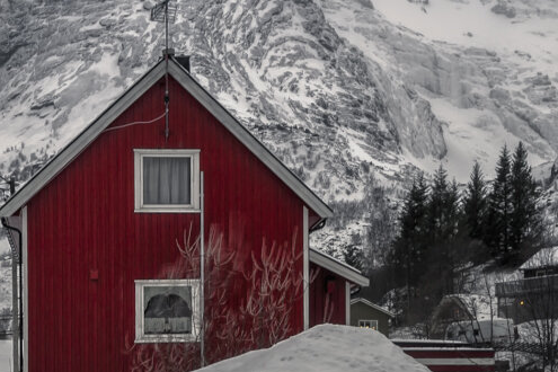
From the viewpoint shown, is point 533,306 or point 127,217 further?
point 533,306

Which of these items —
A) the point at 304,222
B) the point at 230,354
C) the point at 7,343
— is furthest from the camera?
the point at 7,343

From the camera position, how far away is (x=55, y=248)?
2415cm

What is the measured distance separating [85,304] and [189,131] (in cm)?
460

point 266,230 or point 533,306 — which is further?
point 533,306

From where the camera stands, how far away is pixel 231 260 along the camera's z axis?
80.2 ft

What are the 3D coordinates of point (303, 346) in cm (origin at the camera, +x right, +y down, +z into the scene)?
(22, 148, 1019)

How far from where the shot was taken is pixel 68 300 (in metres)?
24.0

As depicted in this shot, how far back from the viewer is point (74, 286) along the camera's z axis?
947 inches

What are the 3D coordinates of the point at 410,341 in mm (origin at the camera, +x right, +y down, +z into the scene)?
(2670, 3168, 22852)

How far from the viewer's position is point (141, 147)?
81.2 ft

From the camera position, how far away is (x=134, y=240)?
24370 millimetres

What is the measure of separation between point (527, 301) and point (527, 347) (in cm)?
2244

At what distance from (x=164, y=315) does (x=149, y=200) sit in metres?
2.61

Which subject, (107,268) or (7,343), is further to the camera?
(7,343)

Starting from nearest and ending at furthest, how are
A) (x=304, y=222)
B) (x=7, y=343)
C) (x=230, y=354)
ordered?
(x=230, y=354), (x=304, y=222), (x=7, y=343)

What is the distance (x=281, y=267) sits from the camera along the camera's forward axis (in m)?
25.0

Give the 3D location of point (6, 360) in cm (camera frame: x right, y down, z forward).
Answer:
(-1133, 725, 4487)

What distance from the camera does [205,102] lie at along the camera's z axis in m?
24.8

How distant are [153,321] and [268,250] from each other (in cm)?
311

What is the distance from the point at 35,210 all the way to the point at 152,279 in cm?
307

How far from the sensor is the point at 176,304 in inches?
958

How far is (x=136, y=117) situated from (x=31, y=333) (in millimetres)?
5388
